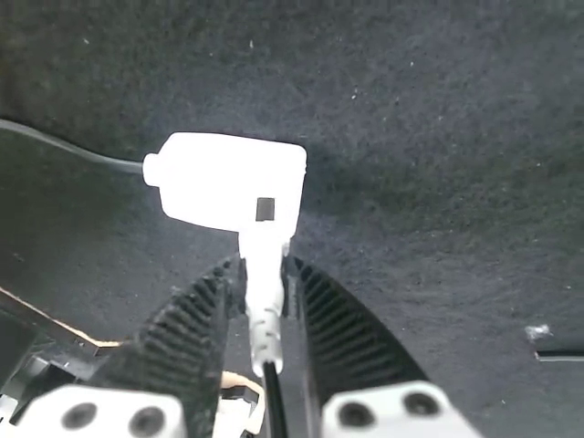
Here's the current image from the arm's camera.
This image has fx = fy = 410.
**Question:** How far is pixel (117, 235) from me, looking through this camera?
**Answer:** approximately 0.187 metres

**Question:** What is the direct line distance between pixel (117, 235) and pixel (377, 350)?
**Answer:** approximately 0.137 metres

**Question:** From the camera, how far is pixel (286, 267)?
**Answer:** approximately 0.130 metres

